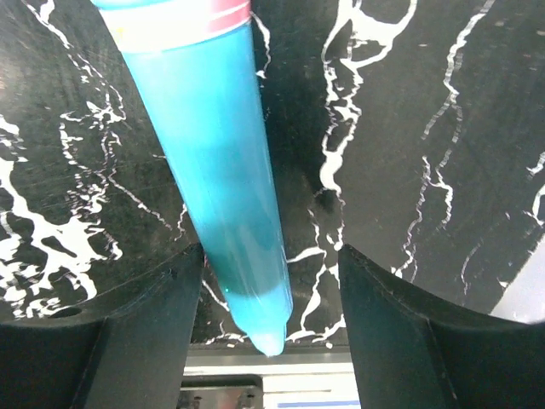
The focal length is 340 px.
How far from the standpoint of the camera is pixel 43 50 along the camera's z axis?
110 millimetres

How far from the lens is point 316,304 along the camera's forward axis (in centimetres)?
20.1

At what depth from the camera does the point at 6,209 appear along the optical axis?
148 millimetres

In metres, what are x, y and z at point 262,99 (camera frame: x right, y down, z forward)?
(-0.004, -0.040, 0.124)

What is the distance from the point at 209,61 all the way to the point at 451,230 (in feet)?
0.48

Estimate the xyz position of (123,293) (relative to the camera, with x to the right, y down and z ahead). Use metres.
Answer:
(-0.040, 0.023, 0.089)

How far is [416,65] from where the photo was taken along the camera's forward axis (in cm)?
11.9

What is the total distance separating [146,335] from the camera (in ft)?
0.28

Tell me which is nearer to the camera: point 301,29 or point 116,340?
point 116,340

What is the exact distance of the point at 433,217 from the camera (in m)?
0.16

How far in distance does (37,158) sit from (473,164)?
0.604ft

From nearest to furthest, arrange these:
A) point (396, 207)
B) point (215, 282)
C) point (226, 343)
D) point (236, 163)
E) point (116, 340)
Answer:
point (116, 340) < point (236, 163) < point (396, 207) < point (215, 282) < point (226, 343)

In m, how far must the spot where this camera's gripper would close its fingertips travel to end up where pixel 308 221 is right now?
0.03

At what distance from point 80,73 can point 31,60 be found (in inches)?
0.61

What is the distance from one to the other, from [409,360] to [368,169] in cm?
8.9

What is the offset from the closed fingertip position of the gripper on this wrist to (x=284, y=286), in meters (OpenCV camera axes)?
(0.007, 0.016, 0.004)

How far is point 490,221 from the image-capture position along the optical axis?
167 mm

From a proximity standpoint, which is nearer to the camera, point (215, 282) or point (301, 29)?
point (301, 29)

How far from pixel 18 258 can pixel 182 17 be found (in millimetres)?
156

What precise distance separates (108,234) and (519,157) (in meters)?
0.19

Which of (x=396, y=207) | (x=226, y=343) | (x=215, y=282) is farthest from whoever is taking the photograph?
(x=226, y=343)

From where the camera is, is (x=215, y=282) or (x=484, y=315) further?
(x=215, y=282)

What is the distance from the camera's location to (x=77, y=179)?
5.52 inches

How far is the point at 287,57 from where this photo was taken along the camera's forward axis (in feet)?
0.38

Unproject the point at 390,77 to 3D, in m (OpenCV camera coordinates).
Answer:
(0.043, -0.048, 0.121)

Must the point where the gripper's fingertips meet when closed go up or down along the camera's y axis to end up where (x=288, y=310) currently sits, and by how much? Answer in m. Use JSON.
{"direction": "down", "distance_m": 0.030}

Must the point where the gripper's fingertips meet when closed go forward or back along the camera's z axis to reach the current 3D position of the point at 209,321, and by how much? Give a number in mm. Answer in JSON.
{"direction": "forward", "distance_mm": 57}
